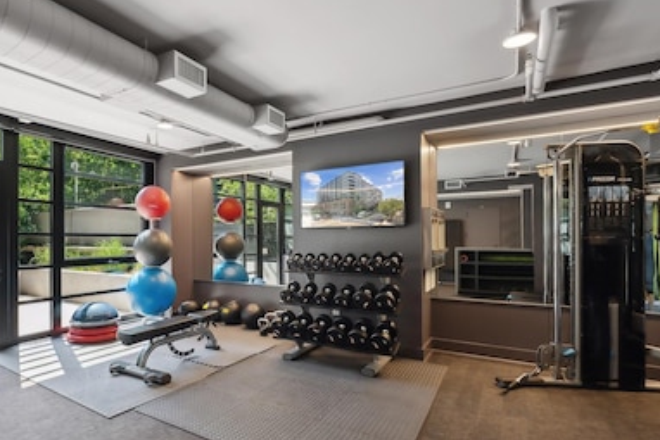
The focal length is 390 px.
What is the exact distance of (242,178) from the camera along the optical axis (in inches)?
327

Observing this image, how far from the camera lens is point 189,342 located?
4.93 m

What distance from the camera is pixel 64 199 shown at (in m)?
4.97

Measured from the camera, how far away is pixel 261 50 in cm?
334

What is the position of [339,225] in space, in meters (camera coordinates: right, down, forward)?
(0.03, 0.08, 5.18)

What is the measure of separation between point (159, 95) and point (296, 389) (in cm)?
292

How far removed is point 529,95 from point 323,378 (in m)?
3.36

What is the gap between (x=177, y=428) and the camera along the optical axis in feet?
8.77

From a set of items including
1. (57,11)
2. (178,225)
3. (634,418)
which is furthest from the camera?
(178,225)

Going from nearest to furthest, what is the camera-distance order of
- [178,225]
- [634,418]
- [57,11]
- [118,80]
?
[57,11] → [118,80] → [634,418] → [178,225]

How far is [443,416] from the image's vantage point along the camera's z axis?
3.32m

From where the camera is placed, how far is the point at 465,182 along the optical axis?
10.7 m

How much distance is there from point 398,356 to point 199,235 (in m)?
3.86

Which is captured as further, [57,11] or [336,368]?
[336,368]

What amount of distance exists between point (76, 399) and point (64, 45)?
9.24 feet

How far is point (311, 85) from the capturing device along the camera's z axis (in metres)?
4.18

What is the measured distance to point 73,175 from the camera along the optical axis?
16.8ft

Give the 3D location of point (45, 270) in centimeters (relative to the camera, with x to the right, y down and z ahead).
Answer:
(-400, 70, 473)

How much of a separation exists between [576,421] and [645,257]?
1743 millimetres

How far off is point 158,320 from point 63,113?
278cm

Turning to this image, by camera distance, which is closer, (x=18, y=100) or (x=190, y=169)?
(x=18, y=100)

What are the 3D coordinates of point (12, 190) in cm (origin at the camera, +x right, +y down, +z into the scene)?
(-407, -38, 428)

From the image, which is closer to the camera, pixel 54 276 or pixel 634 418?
pixel 634 418
